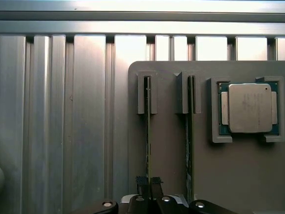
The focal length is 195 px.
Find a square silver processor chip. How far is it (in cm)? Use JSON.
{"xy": [249, 107], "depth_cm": 16.5}
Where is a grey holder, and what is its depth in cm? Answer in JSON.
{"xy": [169, 154], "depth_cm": 17.7}
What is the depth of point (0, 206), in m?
0.183
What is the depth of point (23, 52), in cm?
19.0
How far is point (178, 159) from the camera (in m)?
0.177
